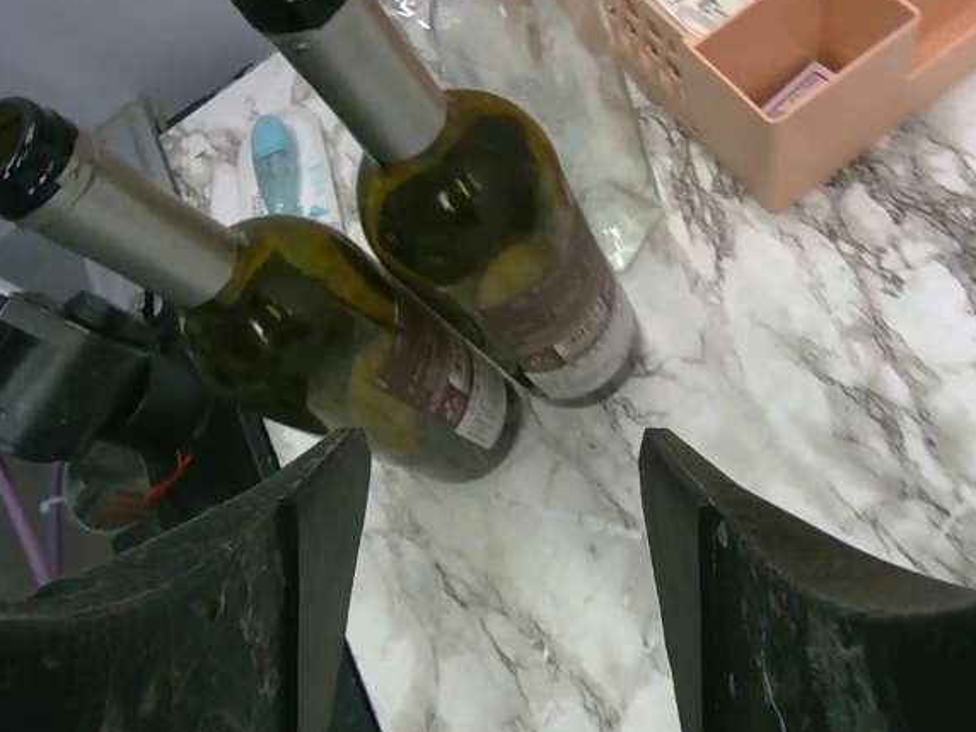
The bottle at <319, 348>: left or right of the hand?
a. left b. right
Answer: a
